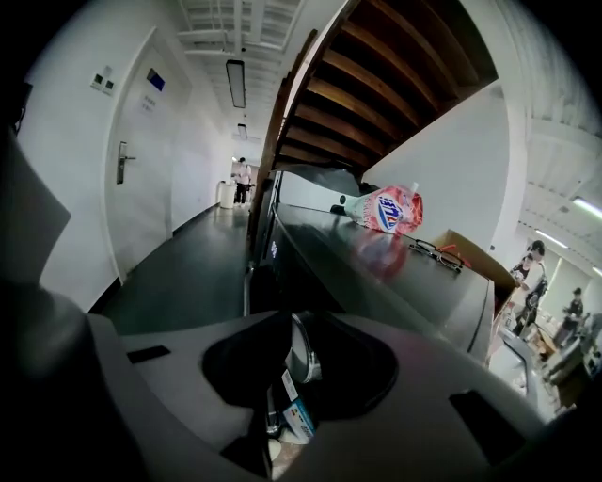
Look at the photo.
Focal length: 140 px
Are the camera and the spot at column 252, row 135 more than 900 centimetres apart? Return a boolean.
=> False
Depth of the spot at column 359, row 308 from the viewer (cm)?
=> Approx. 9.2 centimetres.
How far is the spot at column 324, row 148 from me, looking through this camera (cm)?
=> Approx. 148.3 centimetres.
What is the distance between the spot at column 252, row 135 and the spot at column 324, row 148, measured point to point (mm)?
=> Approx. 3495 millimetres.
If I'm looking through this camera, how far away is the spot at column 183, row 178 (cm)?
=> Approx. 176.0 centimetres.
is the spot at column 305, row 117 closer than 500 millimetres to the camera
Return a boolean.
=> False
